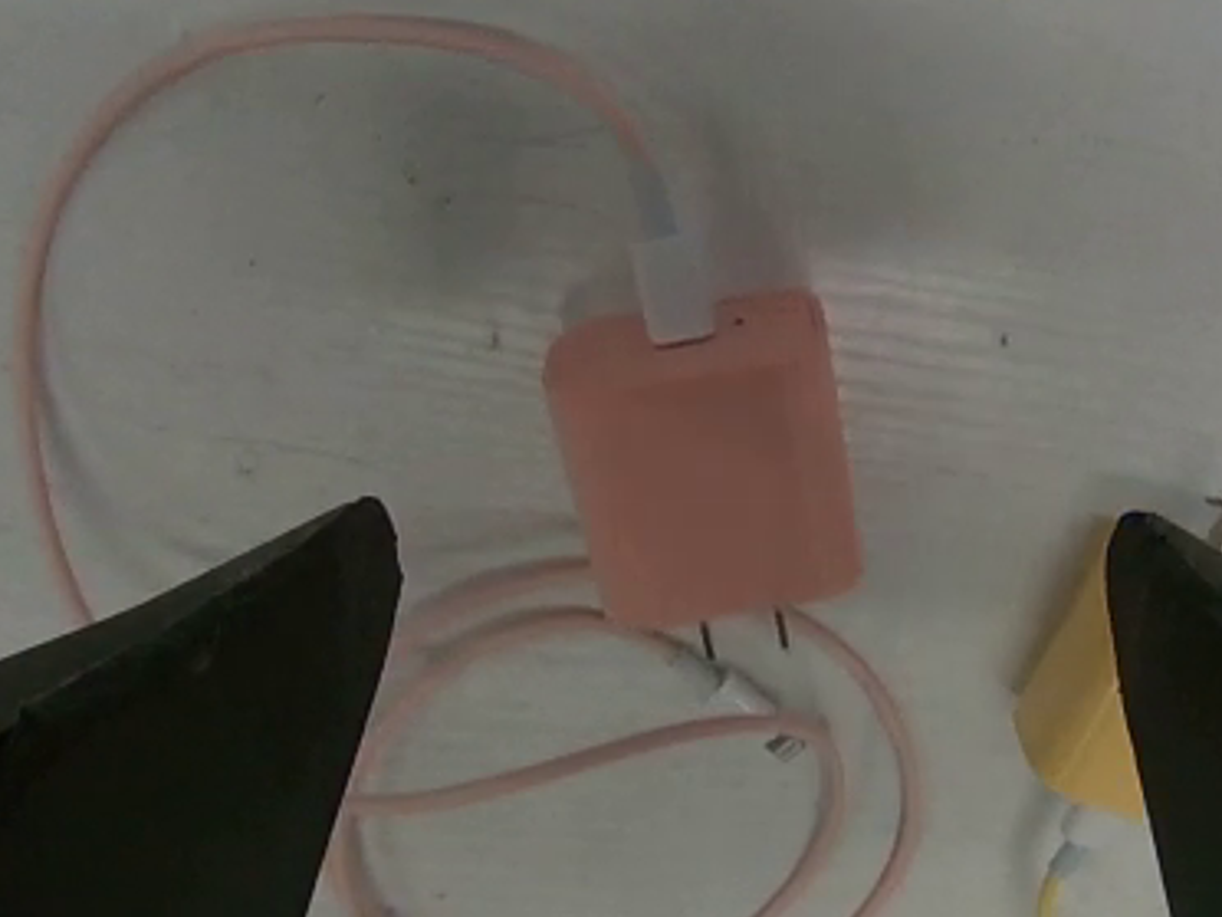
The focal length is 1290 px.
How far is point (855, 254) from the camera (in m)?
0.203
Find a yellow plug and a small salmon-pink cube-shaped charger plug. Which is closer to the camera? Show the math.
Yellow plug: pixel (1069, 714), depth ≈ 21.9 cm
Small salmon-pink cube-shaped charger plug: pixel (704, 451), depth ≈ 18.5 cm
Compare the depths: 18.5 < 21.9
Answer: small salmon-pink cube-shaped charger plug
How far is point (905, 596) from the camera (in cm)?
23.0
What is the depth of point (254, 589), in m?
0.114
